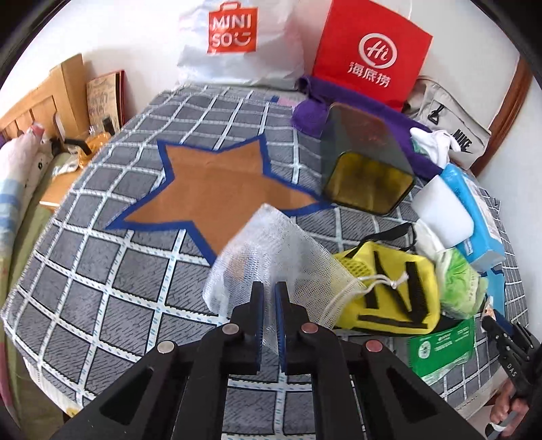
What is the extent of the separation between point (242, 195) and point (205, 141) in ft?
0.303

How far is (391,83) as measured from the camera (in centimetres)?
30.4

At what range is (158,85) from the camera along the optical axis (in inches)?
17.27

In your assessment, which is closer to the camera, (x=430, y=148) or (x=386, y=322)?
(x=386, y=322)

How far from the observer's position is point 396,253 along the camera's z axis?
6.15 inches

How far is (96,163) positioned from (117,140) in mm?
47

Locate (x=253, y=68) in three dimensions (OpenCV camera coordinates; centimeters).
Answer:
(-2.5, -29.5, 28.0)

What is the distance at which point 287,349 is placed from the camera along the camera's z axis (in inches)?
2.57

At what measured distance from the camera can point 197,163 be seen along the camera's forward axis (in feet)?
0.625

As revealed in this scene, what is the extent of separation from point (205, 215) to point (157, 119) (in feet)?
0.626

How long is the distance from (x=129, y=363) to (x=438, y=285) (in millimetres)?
245

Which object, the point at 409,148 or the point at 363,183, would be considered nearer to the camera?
the point at 363,183

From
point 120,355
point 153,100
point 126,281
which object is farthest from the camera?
point 153,100

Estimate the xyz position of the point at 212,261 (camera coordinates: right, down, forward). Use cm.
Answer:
(-3.9, 1.9, 14.3)

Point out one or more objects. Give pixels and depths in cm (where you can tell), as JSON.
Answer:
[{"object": "white mesh drawstring pouch", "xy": [271, 257]}, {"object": "grey checked bedspread", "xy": [102, 271], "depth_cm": 11.7}]

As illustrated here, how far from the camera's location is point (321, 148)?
0.232 m

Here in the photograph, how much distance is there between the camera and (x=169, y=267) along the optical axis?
13.5 cm

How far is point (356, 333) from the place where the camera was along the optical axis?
13.0 centimetres
